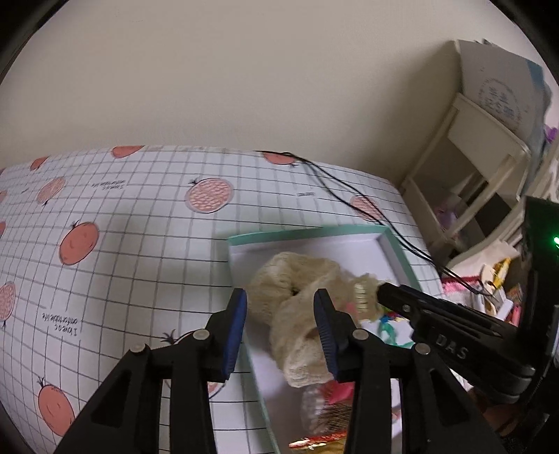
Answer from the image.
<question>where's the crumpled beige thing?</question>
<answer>it's in the white tray with the teal rim.</answer>
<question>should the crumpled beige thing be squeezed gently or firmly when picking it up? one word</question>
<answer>gently</answer>
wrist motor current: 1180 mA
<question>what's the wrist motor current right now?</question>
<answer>the wrist motor current is 1180 mA.</answer>
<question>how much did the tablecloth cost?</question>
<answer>i can't tell the price of the tablecloth from a photo.</answer>
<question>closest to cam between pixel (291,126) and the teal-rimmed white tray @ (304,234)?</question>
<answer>the teal-rimmed white tray @ (304,234)</answer>
